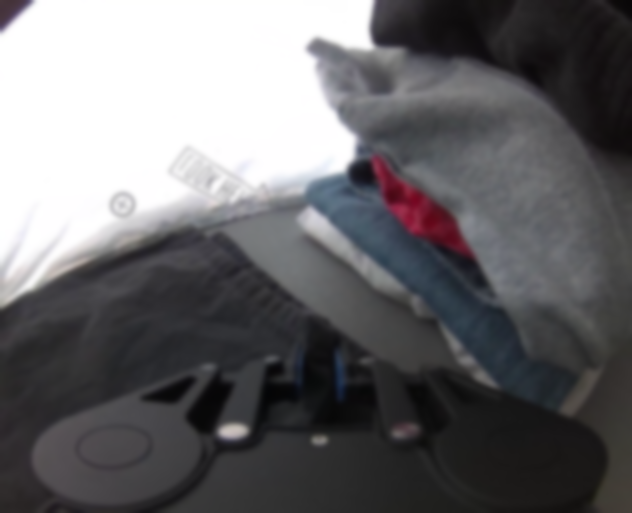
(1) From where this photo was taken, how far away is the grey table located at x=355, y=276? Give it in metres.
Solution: 0.263 m.
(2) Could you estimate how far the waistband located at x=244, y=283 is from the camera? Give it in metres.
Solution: 0.220 m.
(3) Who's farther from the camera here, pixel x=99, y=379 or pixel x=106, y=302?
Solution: Pixel x=106, y=302.
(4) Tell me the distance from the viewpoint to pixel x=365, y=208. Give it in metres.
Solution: 0.196 m.
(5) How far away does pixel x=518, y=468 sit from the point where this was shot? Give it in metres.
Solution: 0.037 m.
